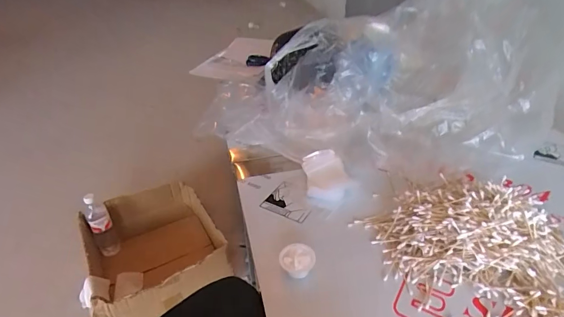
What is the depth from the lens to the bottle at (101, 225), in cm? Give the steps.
Edges: (88, 193), (113, 255)
Real size across the view ≈ 21.3 cm
Size in the image = sqrt((113 - 88)^2 + (255 - 193)^2) = 67 px
Focal length ≈ 360 px
Distance from the camera = focal length * real size / size in the image = 360 * 21.3 / 67 = 114.4 cm
